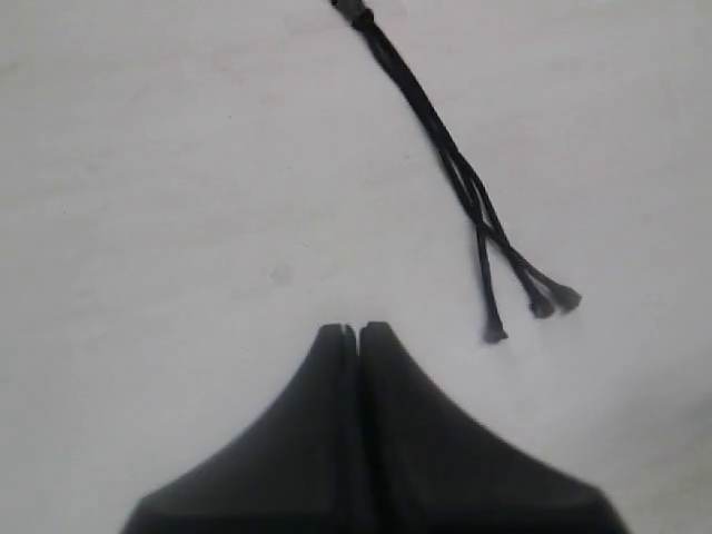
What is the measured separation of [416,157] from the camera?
0.508m

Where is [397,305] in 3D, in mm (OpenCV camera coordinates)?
(34, 50, 432)

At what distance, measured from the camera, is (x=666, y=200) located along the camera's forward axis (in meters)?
0.542

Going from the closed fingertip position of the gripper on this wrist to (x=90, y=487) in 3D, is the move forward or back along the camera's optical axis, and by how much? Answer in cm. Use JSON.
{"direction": "forward", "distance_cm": 21.1}

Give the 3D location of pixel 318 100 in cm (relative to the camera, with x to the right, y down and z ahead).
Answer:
(-3.4, -13.4, 51.9)

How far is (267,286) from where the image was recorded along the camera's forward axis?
419 mm

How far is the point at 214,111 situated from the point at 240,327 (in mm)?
205

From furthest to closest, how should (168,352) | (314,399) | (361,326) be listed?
(361,326) > (168,352) > (314,399)

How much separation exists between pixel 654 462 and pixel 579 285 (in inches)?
5.67

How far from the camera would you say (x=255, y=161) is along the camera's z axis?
472 mm

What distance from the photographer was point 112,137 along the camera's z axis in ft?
1.500

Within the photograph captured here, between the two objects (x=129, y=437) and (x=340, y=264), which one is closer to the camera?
(x=129, y=437)

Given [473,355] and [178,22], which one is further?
[178,22]

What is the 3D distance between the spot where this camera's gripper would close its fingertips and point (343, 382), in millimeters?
31

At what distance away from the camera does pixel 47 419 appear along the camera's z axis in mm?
345

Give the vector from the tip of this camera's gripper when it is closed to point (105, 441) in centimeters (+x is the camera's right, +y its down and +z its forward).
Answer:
(-15.7, 9.2, 22.6)

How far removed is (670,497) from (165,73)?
0.530 metres

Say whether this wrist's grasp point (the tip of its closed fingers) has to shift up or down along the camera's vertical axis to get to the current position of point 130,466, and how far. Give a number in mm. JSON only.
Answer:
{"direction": "down", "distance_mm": 106}

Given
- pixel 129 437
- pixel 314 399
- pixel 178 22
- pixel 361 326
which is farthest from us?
pixel 178 22

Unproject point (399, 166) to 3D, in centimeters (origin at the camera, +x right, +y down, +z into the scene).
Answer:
(4.2, -7.0, 50.0)

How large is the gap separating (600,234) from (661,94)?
230 millimetres

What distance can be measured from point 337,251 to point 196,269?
0.363 feet

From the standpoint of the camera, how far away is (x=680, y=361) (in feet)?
1.492

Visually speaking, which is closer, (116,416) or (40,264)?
(116,416)

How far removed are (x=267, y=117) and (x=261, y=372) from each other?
23.4 centimetres

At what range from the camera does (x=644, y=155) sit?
56.8cm

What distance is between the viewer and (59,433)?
0.343m
